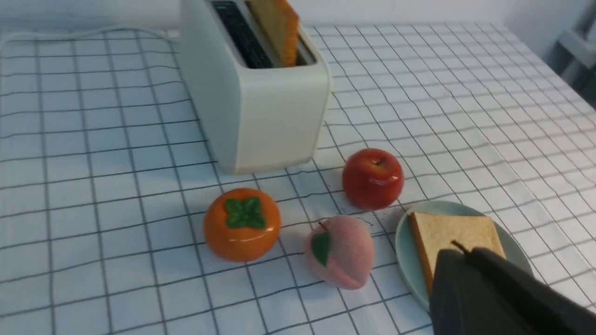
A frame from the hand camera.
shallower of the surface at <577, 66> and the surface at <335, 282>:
The surface at <335, 282>.
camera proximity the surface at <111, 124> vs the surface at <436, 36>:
The surface at <111, 124>.
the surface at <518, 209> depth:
25.9in.
